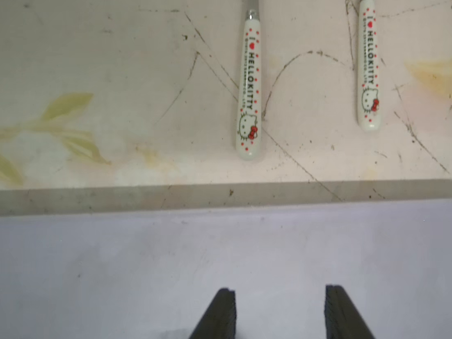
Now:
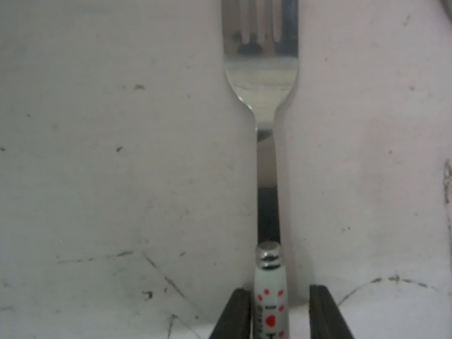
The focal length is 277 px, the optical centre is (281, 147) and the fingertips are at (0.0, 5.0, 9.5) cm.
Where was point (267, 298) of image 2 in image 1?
[250, 33]
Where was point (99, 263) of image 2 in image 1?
[160, 14]
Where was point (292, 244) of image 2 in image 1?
[265, 22]
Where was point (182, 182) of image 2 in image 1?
out of view
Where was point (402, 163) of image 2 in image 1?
out of view
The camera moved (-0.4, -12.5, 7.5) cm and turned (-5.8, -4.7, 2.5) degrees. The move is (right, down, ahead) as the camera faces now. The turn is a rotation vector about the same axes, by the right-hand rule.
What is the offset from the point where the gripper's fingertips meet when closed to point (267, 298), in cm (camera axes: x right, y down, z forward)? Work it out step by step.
In image 1: (250, 33)
Lens distortion: small, but non-square pixels can throw off triangulation
Depth by eye ≈ 8.8 cm
Right of the camera ≈ -0.4 cm
Down from the camera ≈ 4.5 cm
Offset = (right, down, depth) − fingertips = (-0.4, 4.5, 8.8) − (0.0, 5.0, 9.5) = (-0.4, -0.5, -0.7) cm
If I closed now, would that point be between the fingertips? yes
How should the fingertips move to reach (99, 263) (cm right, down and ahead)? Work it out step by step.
In image 1: (160, 14)
Lens distortion: small, but non-square pixels can throw off triangulation
Depth by eye ≈ 9.0 cm
Right of the camera ≈ -5.9 cm
Down from the camera ≈ 3.5 cm
Offset = (right, down, depth) − fingertips = (-5.9, 3.5, 9.0) − (0.0, 5.0, 9.5) = (-5.9, -1.5, -0.5) cm
If I closed now, would that point be between the fingertips? no
